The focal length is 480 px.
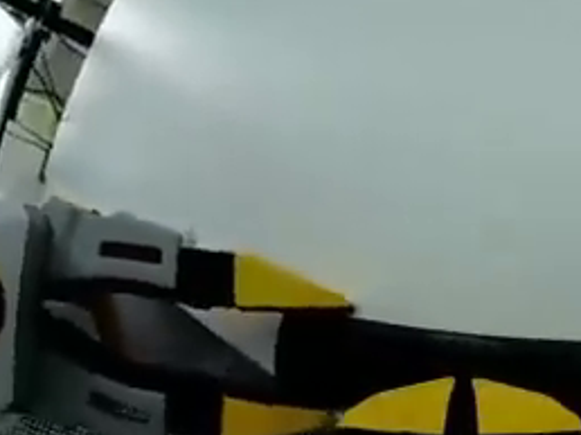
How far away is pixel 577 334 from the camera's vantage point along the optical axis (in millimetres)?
124

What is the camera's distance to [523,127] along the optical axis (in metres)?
0.153

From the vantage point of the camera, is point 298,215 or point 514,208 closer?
point 514,208

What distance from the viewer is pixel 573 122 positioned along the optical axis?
139mm

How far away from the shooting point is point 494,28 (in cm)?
17.2

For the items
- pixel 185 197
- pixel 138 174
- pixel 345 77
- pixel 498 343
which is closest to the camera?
pixel 498 343

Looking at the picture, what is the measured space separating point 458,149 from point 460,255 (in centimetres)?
4.2

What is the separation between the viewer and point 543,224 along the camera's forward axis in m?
0.140

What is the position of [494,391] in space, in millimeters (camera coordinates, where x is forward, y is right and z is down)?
(93, 42, 40)

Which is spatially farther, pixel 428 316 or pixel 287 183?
pixel 287 183

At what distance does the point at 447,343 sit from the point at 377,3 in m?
0.176

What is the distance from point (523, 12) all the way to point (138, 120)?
37.0 cm

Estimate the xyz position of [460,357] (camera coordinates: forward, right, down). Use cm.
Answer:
(14.1, 5.2, 4.6)

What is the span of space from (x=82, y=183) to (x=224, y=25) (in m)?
0.298

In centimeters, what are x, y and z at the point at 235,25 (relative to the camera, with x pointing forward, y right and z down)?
(34.3, -4.9, -14.1)

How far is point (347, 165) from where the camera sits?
0.705ft

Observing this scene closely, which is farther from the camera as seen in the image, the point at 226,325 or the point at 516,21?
the point at 226,325

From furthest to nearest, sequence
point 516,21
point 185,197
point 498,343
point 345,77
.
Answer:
point 185,197 → point 345,77 → point 516,21 → point 498,343

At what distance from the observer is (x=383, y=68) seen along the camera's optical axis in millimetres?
213

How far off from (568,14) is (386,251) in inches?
4.73

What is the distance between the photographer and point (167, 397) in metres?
0.136

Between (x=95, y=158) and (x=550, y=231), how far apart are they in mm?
504

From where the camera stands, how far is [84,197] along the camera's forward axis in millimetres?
522
